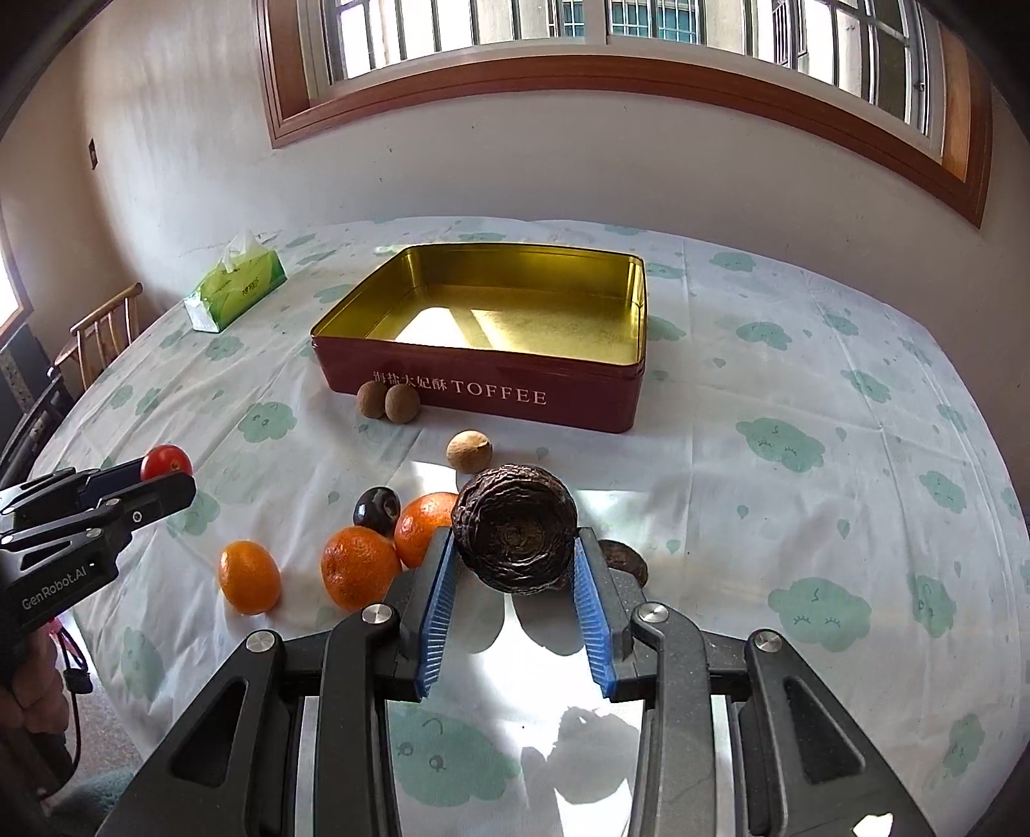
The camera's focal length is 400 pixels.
Of the green tissue pack and the dark wrinkled fruit at <513, 518>, the more remote from the camera is the green tissue pack.
The true width of the dark wrinkled fruit at <513, 518> is 36 millimeters.
